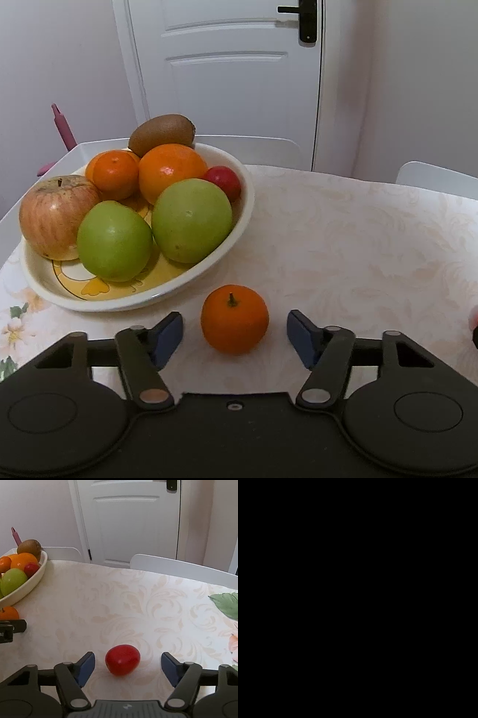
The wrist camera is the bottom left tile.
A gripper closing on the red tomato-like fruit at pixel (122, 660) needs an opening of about 3.5 cm.
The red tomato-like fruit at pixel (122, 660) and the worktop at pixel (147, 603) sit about 10.3 cm from each other.
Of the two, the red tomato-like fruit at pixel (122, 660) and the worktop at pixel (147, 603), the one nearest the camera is the red tomato-like fruit.
